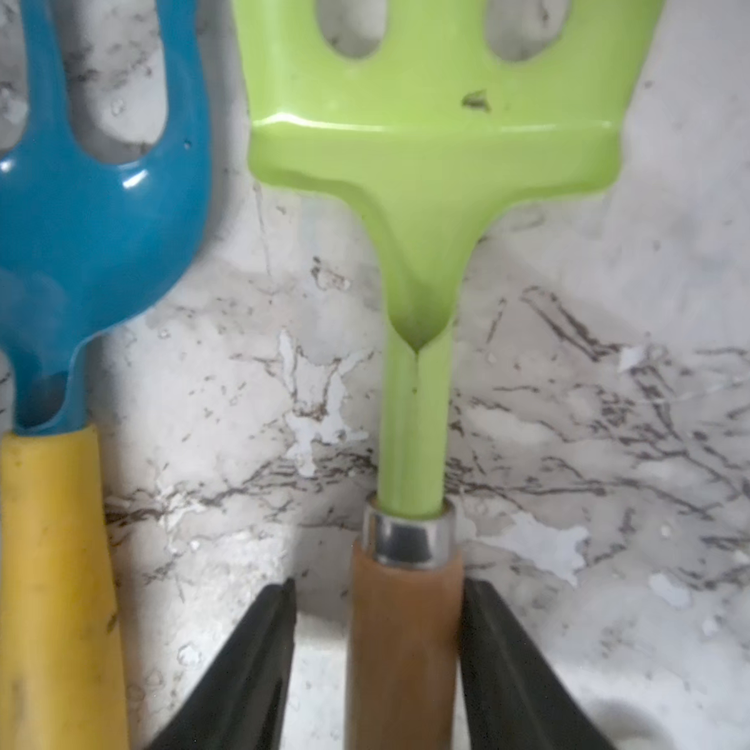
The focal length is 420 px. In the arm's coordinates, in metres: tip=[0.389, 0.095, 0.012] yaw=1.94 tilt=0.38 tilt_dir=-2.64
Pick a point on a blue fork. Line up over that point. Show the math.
Blue fork: at (54, 260)
Where the gripper would land: (367, 611)
Offset right in the picture ≈ -0.067 m
Offset up in the picture ≈ 0.072 m
Picture right, in the arm's axes = (cos(yaw), sin(yaw)) = (cos(1.94), sin(1.94)) = (-0.361, 0.933)
Picture up, in the arm's axes = (-sin(yaw), cos(yaw)) = (-0.933, -0.361)
Move = offset right * picture right + offset up * picture up = -0.067 * (-0.361, 0.933) + 0.072 * (-0.933, -0.361) = (-0.043, -0.089) m
New position = tip + move = (0.389, 0.095) + (-0.043, -0.089) = (0.346, 0.006) m
Distance to move = sqrt((-0.043)^2 + (-0.089)^2) = 0.099 m
Lined up to begin with (within 0.02 m)? 0.099 >= 0.02, so no
